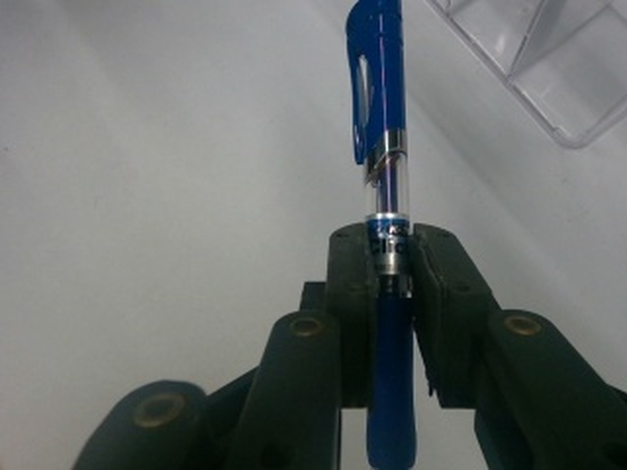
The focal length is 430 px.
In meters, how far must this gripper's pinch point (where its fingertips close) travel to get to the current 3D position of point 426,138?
0.092

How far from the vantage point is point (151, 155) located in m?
0.210

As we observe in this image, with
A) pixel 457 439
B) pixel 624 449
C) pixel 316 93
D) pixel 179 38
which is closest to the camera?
pixel 624 449

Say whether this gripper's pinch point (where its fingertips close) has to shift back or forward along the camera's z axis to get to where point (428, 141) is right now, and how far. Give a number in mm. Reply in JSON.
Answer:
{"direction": "forward", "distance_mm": 71}

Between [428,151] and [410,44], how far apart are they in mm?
52

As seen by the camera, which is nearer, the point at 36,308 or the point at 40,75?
the point at 36,308

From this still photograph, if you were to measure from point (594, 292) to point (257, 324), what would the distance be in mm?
139

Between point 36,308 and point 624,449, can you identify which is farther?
point 36,308

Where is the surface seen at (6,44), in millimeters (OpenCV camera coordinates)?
(-160, -101, 239)

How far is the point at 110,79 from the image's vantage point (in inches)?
8.72

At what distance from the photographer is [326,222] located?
18.7 centimetres

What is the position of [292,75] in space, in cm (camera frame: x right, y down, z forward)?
(-0.9, -7.5, 20.1)

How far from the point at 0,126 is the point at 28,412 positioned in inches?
5.57

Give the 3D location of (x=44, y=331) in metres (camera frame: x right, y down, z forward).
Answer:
(-0.123, 0.045, 0.207)

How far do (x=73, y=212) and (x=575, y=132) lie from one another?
23.1cm

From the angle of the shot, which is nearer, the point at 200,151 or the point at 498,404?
the point at 498,404

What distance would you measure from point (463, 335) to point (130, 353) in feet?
0.553

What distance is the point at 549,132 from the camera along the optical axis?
0.563 feet

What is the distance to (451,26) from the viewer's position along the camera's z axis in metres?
0.188

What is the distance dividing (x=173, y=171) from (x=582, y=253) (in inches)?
7.21

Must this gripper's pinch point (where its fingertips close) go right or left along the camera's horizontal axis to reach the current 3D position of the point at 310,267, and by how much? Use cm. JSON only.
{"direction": "left", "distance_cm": 2.0}

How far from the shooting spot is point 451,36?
0.615 ft

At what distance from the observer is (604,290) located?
0.158 meters

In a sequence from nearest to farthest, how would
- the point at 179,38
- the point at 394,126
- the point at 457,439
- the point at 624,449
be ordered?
the point at 624,449 → the point at 394,126 → the point at 457,439 → the point at 179,38

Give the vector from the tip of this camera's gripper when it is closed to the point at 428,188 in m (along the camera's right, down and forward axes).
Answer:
(0.030, -0.026, 0.068)

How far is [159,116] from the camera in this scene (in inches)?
8.36

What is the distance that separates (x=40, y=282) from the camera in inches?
8.33
